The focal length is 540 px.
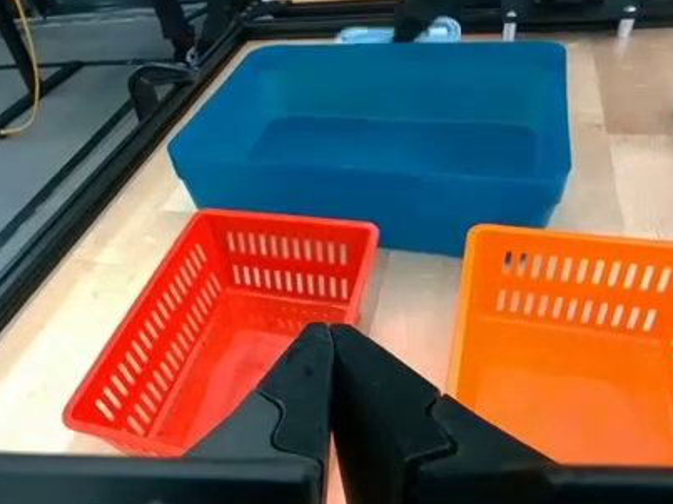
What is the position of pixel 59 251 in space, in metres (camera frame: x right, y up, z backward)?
(-0.212, 0.001, -0.388)

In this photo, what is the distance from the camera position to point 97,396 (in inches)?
9.47

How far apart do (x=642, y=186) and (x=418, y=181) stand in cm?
18.0

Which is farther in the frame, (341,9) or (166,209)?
(341,9)

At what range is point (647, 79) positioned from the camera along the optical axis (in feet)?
1.679

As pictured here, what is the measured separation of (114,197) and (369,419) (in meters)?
0.425

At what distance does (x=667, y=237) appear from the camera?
14.20 inches

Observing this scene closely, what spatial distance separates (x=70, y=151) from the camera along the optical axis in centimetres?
224.8

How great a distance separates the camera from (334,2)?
702 millimetres

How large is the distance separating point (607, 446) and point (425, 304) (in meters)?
0.116

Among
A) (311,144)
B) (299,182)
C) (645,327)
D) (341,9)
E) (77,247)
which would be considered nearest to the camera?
(645,327)

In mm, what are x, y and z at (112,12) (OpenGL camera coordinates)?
(-1528, 1640, -3518)

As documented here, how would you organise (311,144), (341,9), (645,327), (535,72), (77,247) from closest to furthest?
(645,327), (77,247), (535,72), (311,144), (341,9)

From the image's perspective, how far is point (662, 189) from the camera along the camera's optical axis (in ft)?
1.297

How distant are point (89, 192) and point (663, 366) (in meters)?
0.407

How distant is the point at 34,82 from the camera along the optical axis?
263.9cm

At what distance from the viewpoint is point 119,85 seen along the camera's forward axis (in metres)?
2.697

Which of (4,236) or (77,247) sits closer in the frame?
(77,247)

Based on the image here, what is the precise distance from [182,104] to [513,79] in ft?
1.017

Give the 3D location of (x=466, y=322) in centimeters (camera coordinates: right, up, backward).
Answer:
(5.9, -3.3, -25.9)

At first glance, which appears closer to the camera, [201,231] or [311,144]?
[201,231]

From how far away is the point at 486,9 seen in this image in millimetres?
628

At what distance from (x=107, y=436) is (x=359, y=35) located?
52.7 cm
